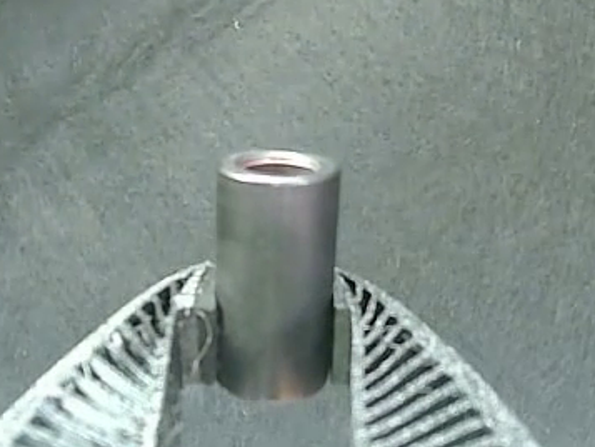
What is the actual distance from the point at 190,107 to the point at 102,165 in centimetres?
3.5

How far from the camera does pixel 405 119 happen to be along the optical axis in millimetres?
250

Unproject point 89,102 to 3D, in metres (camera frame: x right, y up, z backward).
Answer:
(-0.070, 0.040, -0.251)

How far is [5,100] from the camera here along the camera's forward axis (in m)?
0.25

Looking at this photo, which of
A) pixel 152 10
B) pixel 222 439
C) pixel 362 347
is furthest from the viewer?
pixel 152 10

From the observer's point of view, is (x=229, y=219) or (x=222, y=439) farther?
(x=222, y=439)

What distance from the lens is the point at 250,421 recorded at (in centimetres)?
21.8

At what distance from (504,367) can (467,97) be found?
8.9 centimetres

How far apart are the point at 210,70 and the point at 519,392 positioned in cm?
14.1

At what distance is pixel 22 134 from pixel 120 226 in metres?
0.05

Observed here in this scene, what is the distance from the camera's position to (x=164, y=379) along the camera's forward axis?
102 millimetres

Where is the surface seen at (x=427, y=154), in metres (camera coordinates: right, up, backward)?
(0.042, 0.022, -0.245)

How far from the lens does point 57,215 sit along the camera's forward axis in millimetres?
236

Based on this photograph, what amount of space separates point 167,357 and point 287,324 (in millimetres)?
21

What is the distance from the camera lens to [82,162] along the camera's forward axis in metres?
0.24

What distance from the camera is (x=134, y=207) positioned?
23.8cm

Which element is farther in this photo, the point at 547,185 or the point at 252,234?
the point at 547,185

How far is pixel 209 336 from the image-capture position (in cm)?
12.1

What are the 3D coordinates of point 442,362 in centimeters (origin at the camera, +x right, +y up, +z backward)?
(2.0, -1.9, -10.4)

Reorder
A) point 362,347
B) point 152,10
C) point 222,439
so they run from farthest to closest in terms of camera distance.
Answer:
point 152,10 → point 222,439 → point 362,347

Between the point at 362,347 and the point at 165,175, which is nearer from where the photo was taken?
the point at 362,347

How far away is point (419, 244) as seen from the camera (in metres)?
0.23

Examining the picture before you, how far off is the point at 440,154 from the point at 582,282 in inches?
2.27
